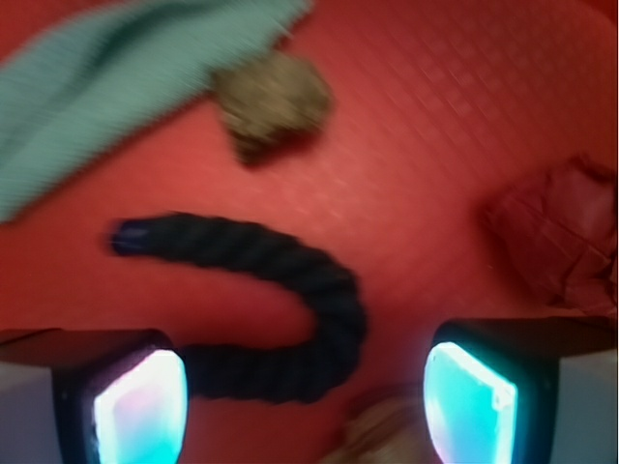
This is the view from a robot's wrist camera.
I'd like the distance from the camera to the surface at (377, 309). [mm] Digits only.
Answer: 113
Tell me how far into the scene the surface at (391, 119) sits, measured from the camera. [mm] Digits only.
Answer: 113
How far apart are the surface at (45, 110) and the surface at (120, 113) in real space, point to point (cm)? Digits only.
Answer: 2.7
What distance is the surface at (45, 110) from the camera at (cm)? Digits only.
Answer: 10.1
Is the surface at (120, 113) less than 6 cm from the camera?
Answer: no
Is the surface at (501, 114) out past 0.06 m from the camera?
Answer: yes
